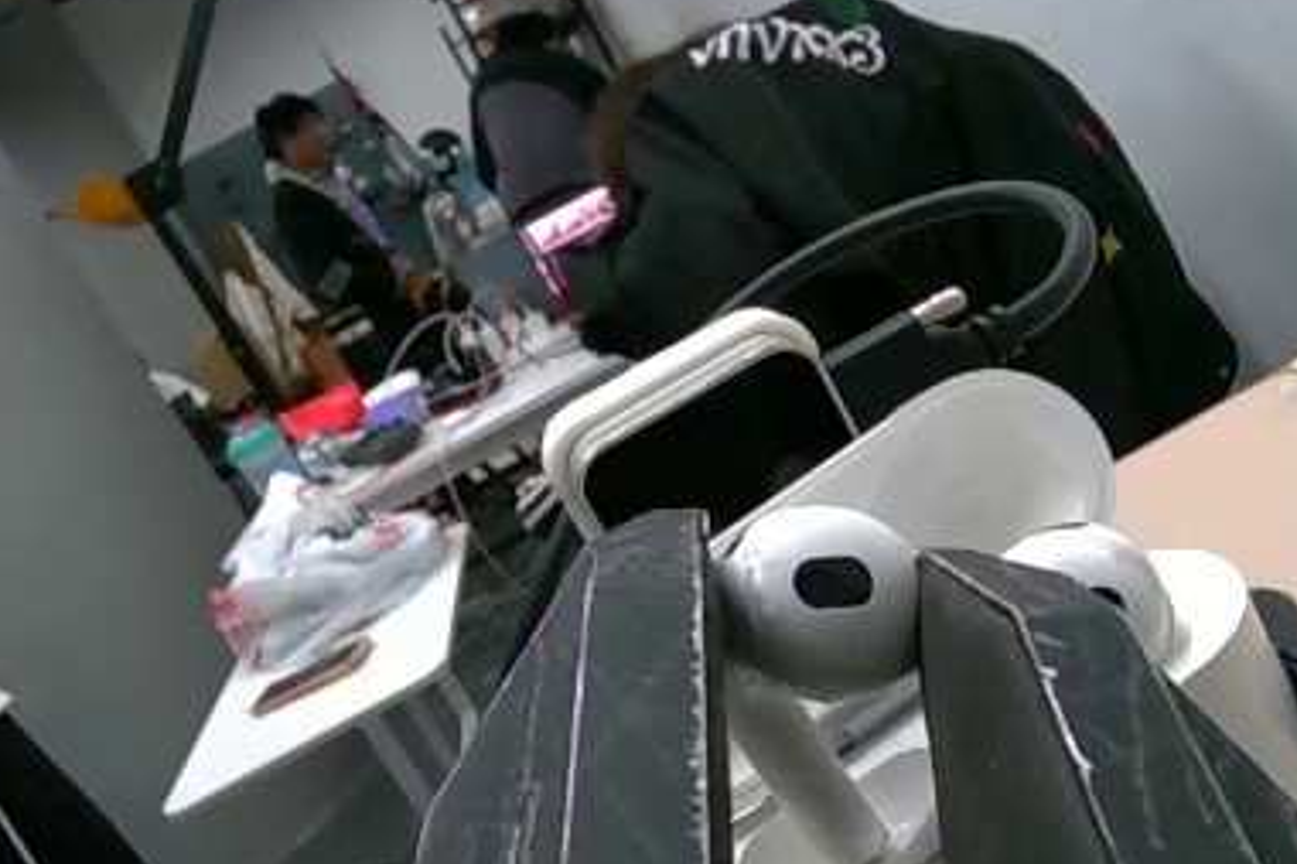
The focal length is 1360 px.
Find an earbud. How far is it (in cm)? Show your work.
Pixel: (820, 578)
Edges: (817, 507), (817, 698)
Span in pixels = 698 - 507 = 191 px
Physical span ≈ 1.5 cm
Distance = focal length * physical span / span in pixels = 1360 * 1.5 / 191 = 10.7 cm
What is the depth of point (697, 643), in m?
0.074
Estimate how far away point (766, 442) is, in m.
0.207
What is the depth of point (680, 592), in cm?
7.9
